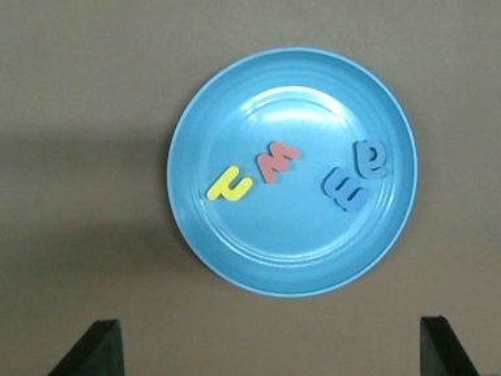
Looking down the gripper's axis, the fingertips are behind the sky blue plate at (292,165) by 25.2cm.
